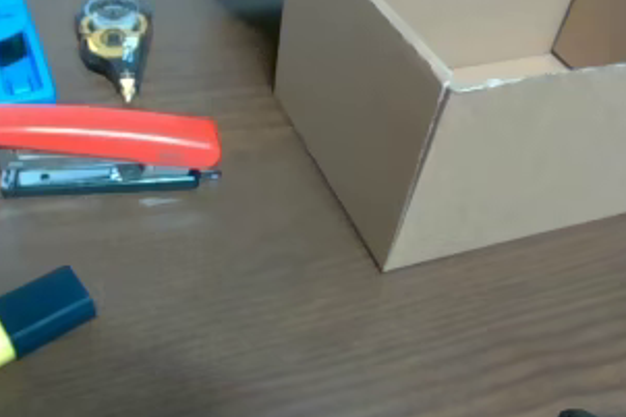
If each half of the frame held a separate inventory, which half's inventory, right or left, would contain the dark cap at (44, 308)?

left

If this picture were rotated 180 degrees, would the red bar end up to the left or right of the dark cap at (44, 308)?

left

